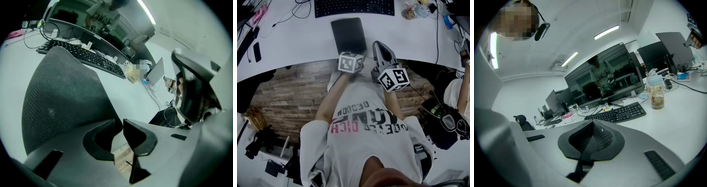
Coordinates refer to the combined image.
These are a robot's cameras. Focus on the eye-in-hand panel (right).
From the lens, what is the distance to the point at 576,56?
3.023m

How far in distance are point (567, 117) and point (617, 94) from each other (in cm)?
74.9

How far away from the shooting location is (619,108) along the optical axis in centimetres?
35.7

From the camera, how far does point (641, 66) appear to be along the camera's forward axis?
532 mm

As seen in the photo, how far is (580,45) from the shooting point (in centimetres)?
261.6

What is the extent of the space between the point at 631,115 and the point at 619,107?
15.9 centimetres

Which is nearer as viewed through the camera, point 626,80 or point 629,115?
point 629,115

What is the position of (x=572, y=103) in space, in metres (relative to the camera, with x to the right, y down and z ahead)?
(-0.437, 0.219, 1.145)

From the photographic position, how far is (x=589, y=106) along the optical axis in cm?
66.6

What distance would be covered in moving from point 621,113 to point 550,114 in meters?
1.539

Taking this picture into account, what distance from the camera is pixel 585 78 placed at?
1.496ft

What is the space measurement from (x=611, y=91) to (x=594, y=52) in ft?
10.373

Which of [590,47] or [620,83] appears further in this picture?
[590,47]

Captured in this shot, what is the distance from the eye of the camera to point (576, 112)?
77.0cm

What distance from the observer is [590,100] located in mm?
499

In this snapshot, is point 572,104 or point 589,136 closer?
point 589,136

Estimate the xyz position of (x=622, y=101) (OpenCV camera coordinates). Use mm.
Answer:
(271, 75, 463)
